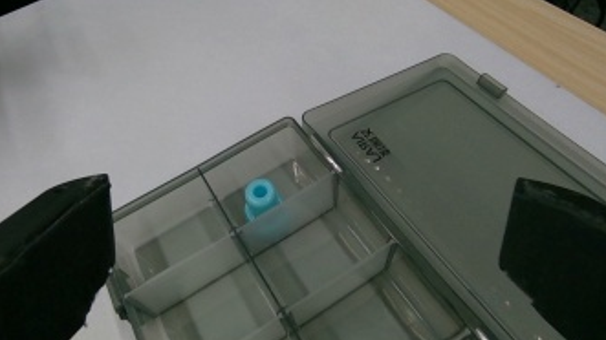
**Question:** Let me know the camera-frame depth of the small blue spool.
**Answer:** approximately 221 mm

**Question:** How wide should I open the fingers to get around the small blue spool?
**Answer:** approximately 18 mm

